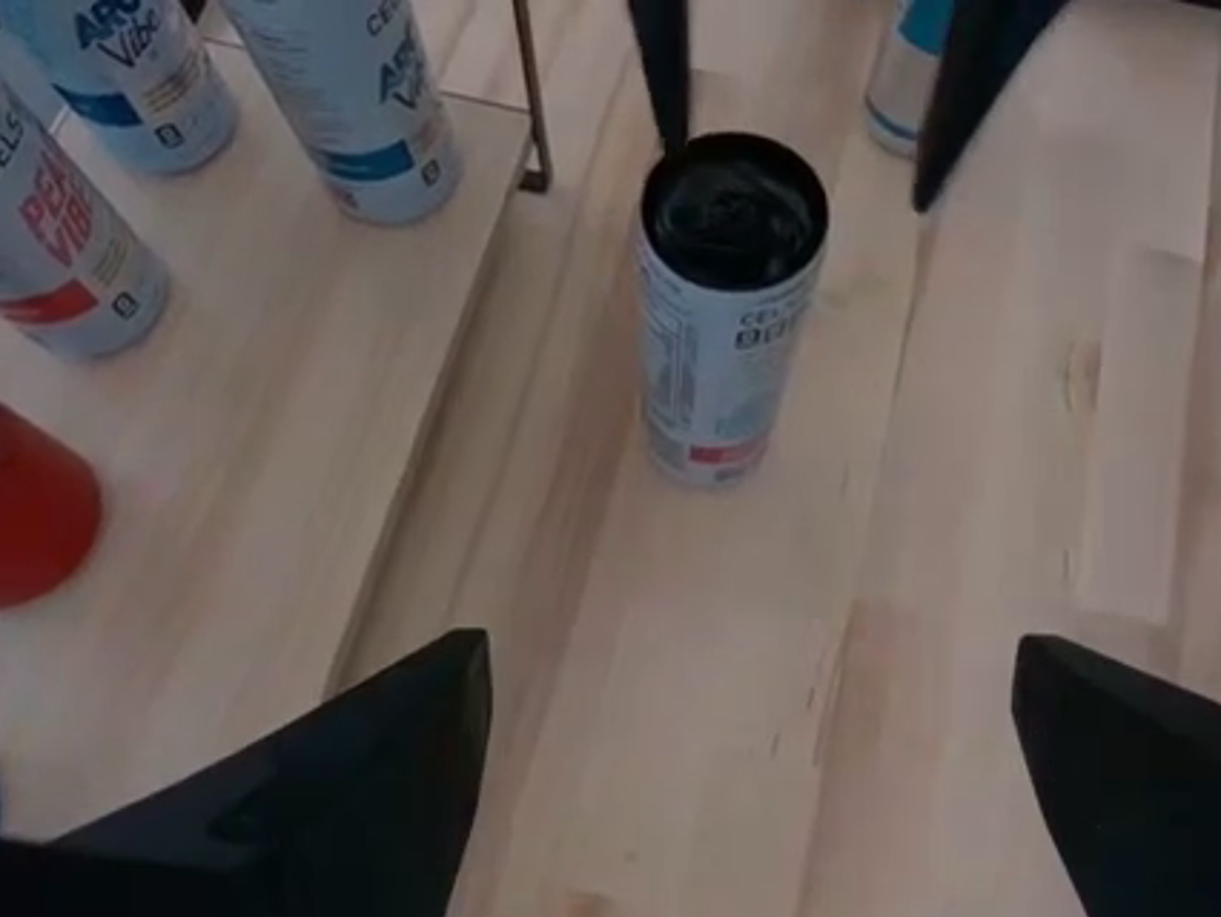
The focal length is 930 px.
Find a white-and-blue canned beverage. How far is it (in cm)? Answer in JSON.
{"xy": [333, 47], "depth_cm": 29.7}
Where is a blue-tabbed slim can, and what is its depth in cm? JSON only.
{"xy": [901, 84], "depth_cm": 42.5}
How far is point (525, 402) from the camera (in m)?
0.414
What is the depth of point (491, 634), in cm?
38.2
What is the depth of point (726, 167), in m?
0.267
